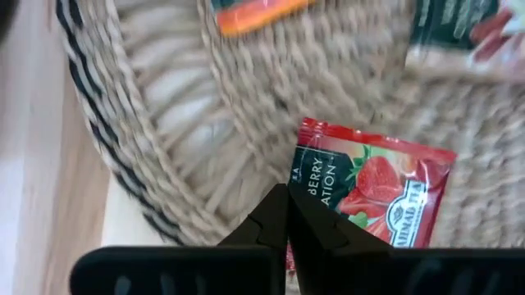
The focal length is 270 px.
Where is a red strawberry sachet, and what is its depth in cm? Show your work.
Position in the image: (376, 175)
Edge pixels: (292, 168), (439, 202)
Size in pixels = √((439 − 292)² + (202 − 168)²) = 151 px
Real size ≈ 6.7 cm
Distance = focal length × real size / size in pixels = 270 × 6.7 / 151 = 12.0 cm
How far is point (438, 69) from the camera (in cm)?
11.1
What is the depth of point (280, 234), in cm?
6.5
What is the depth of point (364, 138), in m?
0.116
